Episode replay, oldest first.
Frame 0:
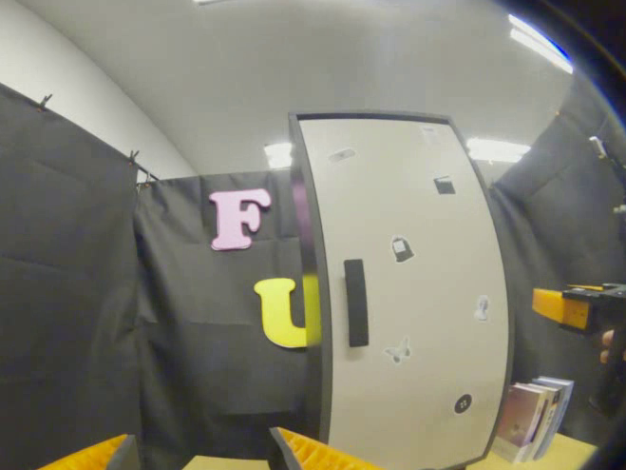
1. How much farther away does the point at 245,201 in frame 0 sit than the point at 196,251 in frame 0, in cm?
Roughly 20 cm.
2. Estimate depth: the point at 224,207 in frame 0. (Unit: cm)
Roughly 138 cm.
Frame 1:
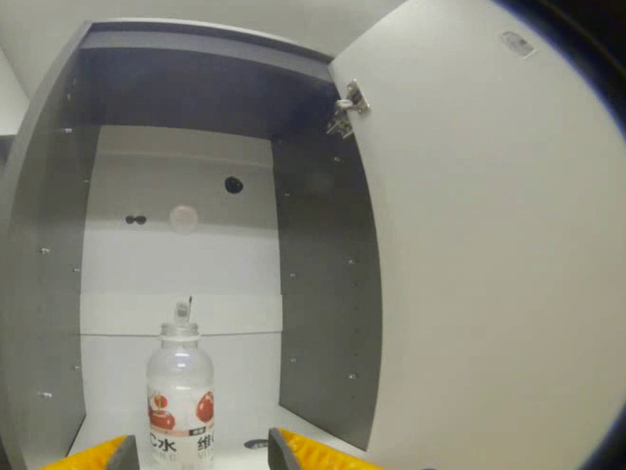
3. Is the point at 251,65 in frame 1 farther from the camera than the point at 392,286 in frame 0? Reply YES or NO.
NO.
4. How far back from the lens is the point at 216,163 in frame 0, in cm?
Roughly 345 cm.
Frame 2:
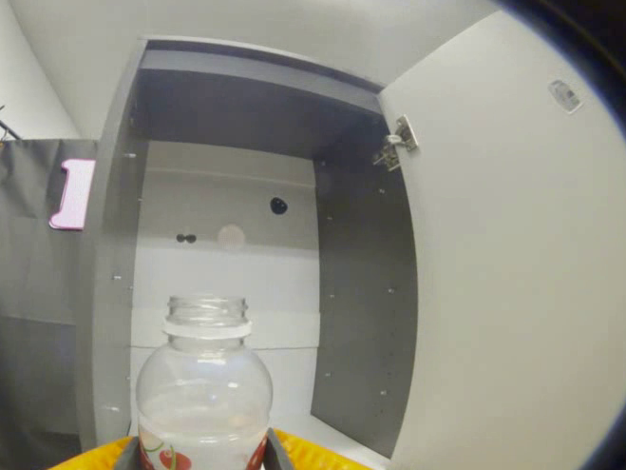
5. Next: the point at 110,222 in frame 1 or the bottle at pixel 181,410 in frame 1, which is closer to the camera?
The bottle at pixel 181,410 in frame 1.
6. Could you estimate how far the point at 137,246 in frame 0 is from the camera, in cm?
Roughly 114 cm.
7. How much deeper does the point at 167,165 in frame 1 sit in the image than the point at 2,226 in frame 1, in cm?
Roughly 38 cm.
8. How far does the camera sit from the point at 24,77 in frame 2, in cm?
Roughly 114 cm.
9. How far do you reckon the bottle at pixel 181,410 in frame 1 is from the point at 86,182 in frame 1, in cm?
Roughly 42 cm.
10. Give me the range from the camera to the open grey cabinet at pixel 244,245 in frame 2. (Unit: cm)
Roughly 54 cm.
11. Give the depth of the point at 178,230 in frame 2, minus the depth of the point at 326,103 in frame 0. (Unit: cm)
-211 cm.
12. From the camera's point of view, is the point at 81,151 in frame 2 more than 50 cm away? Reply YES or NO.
YES.
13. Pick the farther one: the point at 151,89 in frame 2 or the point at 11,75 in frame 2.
The point at 11,75 in frame 2.
